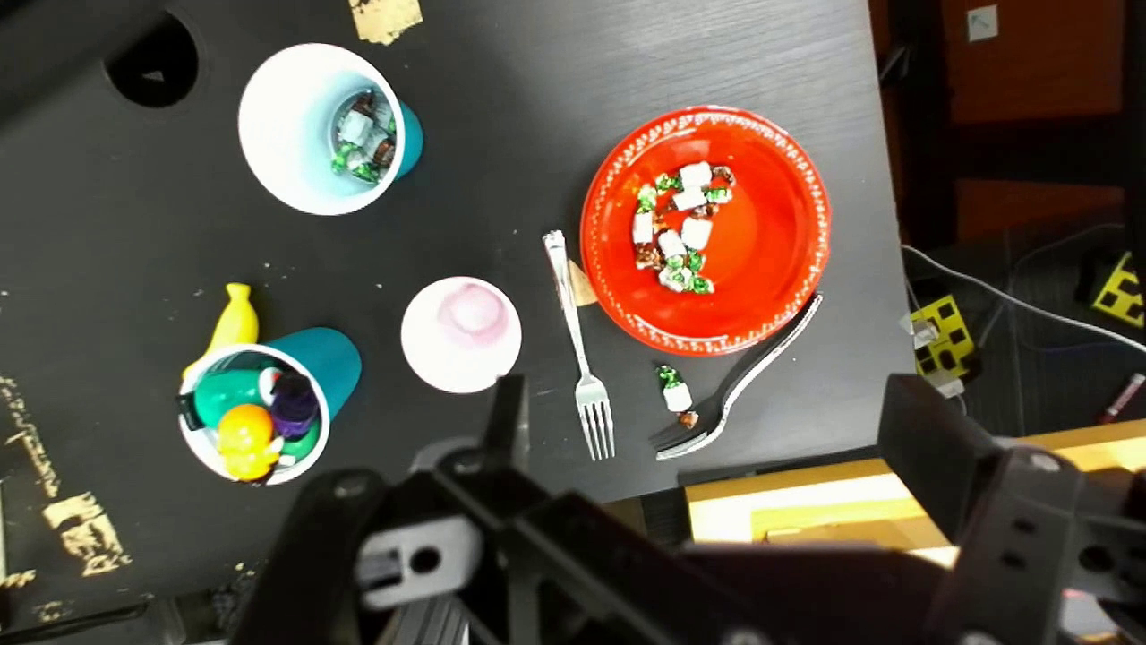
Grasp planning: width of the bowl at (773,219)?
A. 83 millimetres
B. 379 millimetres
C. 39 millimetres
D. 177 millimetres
D
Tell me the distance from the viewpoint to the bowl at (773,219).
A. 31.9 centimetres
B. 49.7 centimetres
B
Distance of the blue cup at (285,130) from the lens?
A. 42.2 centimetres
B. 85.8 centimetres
A
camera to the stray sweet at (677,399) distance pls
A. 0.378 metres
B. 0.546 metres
B
